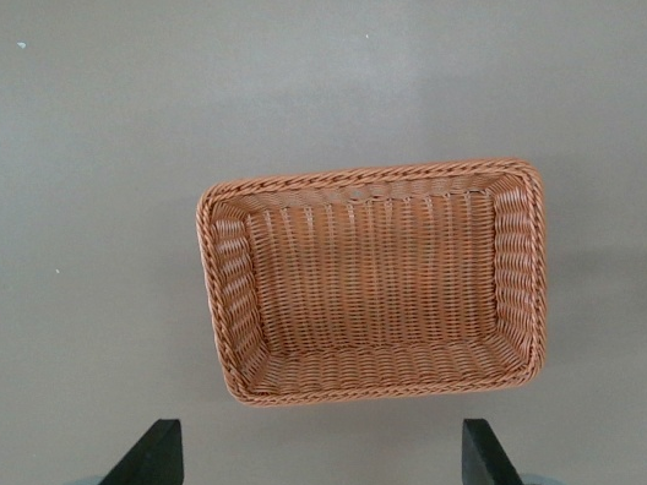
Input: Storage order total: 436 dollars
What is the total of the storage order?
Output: The storage order total is 436 dollars.
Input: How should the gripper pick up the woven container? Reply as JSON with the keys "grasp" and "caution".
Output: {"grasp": "Close the fingers on one side of the braided rim and lift slowly, keeping it level.", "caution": "Use moderate force so the woven sides don't bend."}
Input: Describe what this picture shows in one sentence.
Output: An empty brown woven basket sits on a plain grey surface, with two dark gripper fingers visible at the bottom edge.
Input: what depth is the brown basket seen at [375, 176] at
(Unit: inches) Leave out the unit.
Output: 18.0
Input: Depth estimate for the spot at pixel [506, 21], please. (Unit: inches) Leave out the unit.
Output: 19.0
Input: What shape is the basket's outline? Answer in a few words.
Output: Rectangular with rounded corners
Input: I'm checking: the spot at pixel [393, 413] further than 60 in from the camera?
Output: no
